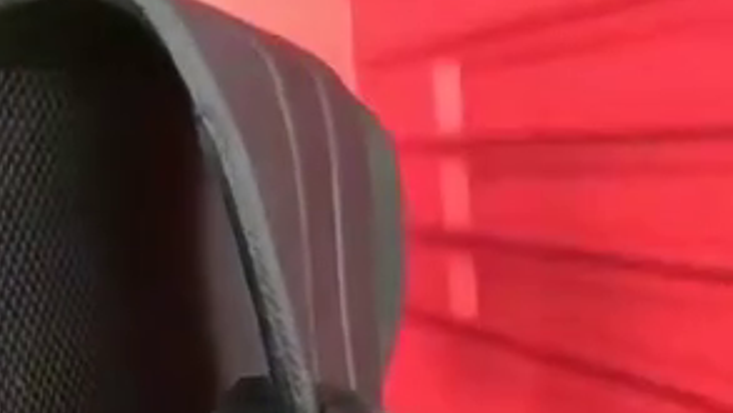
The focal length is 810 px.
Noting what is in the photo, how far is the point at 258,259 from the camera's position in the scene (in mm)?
94

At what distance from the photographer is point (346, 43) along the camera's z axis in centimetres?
31.9

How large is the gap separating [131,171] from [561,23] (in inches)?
5.24

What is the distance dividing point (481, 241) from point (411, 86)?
0.06 m

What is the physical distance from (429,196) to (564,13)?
0.08 meters

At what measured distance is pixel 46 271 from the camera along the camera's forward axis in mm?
144

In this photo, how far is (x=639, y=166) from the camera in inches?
8.71

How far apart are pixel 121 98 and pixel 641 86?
13.1 cm

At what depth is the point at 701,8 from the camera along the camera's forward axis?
20.3 centimetres

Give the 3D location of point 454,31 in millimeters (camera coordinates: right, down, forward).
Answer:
(26, -56, 273)

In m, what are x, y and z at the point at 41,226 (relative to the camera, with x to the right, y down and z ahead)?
(-0.061, 0.003, 0.144)

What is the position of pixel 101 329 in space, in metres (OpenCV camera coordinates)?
(-0.052, 0.024, 0.152)

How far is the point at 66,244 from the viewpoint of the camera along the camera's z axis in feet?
0.48

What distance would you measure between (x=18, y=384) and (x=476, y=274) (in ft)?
0.56

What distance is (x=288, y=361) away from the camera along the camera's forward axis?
9.3 cm

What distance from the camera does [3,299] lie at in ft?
0.45

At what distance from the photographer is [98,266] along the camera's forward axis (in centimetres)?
15.3
